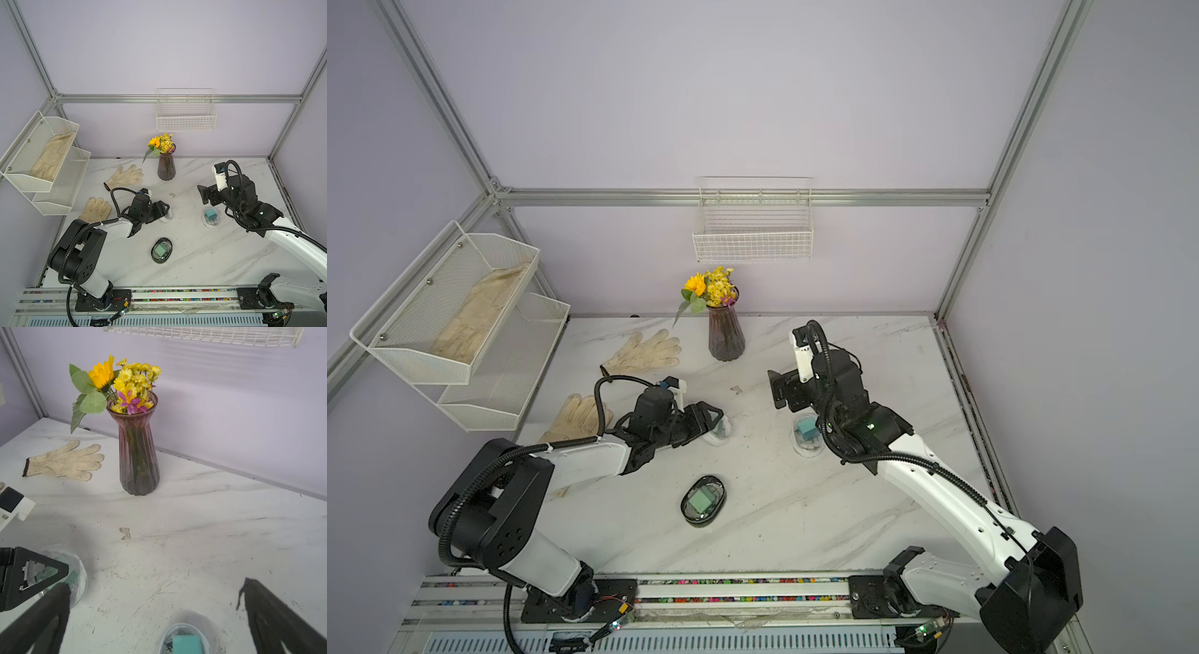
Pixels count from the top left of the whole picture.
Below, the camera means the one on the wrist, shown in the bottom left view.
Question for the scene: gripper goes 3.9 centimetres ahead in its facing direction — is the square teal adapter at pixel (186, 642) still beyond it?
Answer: yep
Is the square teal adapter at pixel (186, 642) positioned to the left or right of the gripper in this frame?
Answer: The answer is right.
